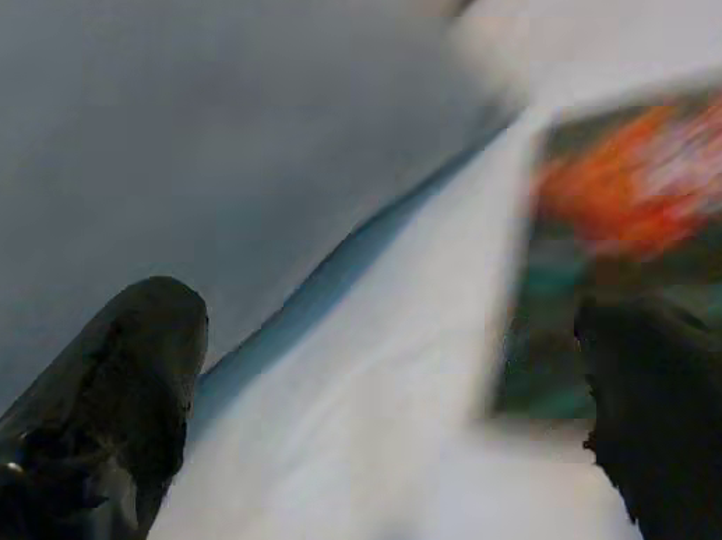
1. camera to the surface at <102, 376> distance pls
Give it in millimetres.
Around 68 mm.
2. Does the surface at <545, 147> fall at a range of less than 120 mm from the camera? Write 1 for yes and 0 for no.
0
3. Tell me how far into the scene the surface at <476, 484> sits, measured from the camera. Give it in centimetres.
Around 19.3 cm.
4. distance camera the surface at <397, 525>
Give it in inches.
Around 7.7 in.
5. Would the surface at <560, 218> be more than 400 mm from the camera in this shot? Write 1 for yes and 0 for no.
0
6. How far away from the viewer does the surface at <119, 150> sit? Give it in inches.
Around 7.9 in.
